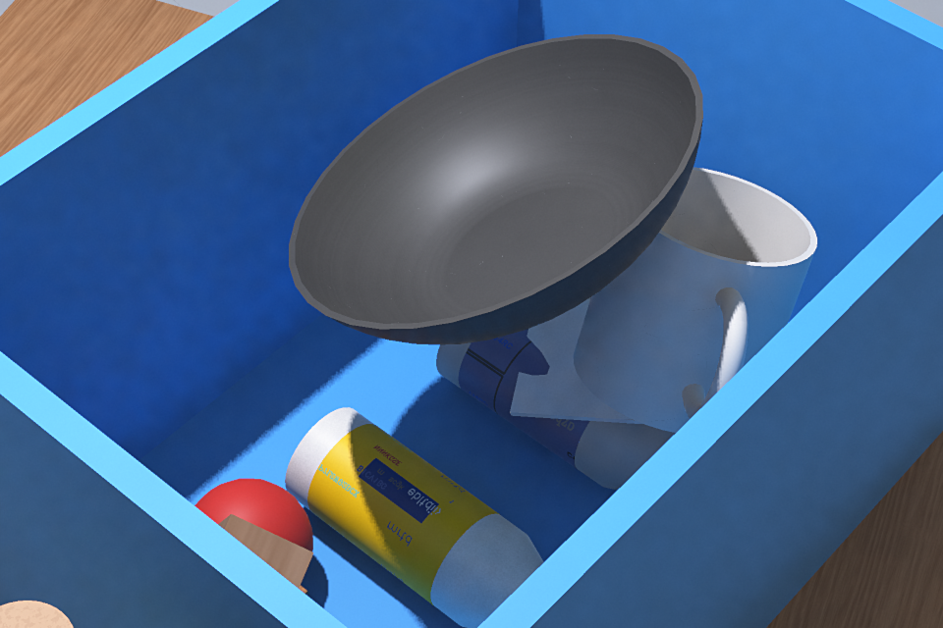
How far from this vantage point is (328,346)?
3.115 ft

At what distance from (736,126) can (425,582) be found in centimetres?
27.3

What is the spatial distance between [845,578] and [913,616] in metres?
0.036

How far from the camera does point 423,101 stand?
827 mm

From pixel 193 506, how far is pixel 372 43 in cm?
32.2

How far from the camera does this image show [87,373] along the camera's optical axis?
83.0cm

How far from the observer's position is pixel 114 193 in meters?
0.778

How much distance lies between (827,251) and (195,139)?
318mm

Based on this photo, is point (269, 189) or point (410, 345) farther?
point (410, 345)

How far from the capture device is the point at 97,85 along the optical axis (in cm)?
108.7

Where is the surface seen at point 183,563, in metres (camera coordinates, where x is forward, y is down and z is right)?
(0.621, 0.085, -0.098)

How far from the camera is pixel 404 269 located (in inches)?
31.29

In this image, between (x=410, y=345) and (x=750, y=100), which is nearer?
(x=750, y=100)

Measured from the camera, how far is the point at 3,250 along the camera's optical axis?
2.431 ft

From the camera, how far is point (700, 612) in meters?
0.740

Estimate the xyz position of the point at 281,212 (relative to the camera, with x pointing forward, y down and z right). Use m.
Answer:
(0.884, -0.049, -0.092)

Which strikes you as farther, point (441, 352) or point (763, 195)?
point (441, 352)
